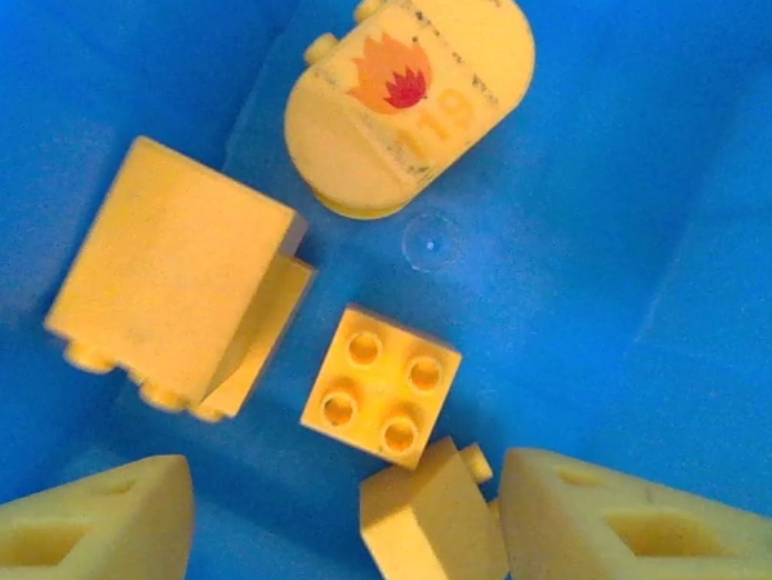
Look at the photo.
**Question:** Any idea how wide the yellow brick @ (385, 380) is?
**Answer:** ~3.1 cm

